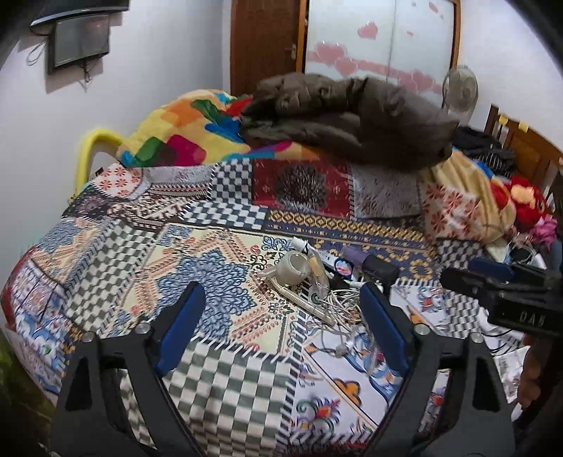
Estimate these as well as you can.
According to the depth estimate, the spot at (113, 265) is 26.4 cm from the camera.
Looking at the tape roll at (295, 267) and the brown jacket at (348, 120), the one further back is the brown jacket.
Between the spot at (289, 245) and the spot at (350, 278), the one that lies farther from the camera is the spot at (289, 245).
